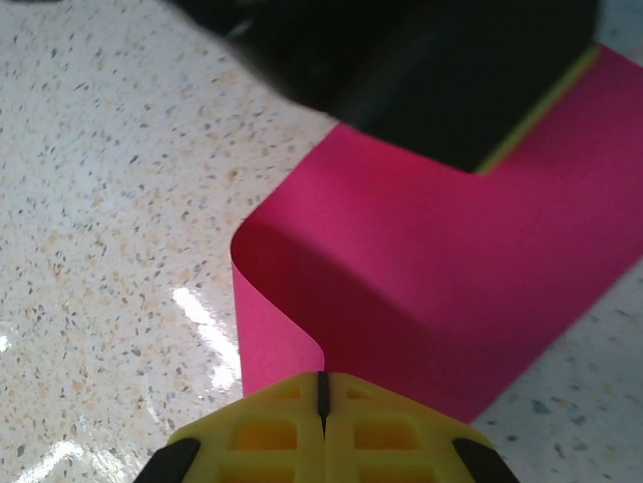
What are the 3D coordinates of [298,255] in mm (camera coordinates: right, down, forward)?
(-8, 5, 140)

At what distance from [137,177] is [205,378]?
8.4cm

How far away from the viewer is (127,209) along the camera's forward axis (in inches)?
6.46

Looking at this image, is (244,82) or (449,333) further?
(244,82)

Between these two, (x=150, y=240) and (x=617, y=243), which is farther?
(x=150, y=240)

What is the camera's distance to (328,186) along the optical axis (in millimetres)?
139

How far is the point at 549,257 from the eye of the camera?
117mm

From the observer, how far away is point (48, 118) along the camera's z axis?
0.599 ft

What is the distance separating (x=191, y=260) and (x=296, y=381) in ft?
0.280

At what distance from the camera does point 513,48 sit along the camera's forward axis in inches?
2.84

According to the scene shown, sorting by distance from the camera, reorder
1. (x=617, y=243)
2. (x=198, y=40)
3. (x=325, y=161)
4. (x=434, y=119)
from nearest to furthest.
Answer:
(x=434, y=119) → (x=617, y=243) → (x=325, y=161) → (x=198, y=40)

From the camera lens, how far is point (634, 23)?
0.380ft

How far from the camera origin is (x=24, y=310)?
0.577ft

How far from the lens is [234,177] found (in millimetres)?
150

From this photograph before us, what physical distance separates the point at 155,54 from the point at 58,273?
0.102 meters

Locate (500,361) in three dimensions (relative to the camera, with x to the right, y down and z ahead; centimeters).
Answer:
(5.2, 3.5, 11.8)

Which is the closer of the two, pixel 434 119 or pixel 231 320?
pixel 434 119

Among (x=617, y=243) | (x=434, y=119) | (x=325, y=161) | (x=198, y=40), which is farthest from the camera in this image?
(x=198, y=40)

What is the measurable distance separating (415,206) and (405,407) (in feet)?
0.238

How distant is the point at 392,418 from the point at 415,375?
0.060 meters

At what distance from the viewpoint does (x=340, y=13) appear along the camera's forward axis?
0.063m

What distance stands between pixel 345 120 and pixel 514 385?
3.70 inches

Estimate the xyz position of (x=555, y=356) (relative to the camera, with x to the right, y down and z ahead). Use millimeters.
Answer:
(66, 32, 114)
